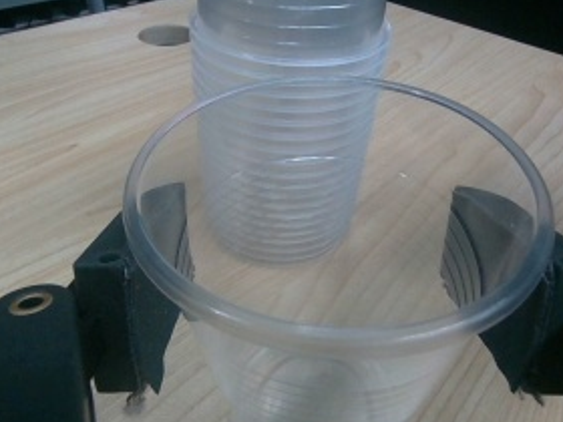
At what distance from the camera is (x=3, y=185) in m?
0.217

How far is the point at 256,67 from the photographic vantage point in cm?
13.0

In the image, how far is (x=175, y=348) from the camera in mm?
156

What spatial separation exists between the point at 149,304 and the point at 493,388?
131 mm

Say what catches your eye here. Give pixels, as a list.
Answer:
- single clear cup (334, 362)

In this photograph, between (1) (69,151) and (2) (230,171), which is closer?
(2) (230,171)

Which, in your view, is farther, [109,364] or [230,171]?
[230,171]

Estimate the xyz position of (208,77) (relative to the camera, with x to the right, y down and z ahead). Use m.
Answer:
(-0.024, -0.044, 0.142)

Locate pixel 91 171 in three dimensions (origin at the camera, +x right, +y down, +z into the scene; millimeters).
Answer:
(-101, -21, 230)

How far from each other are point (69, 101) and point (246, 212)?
7.43 inches

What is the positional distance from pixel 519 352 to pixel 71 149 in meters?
0.238

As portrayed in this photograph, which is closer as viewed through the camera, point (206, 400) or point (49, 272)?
point (206, 400)

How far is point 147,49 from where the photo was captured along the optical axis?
13.92 inches

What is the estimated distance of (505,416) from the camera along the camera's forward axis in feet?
0.479

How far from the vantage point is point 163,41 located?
0.371 metres

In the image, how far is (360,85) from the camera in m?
0.137

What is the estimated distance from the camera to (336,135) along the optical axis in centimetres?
14.0

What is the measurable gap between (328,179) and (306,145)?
0.072ft
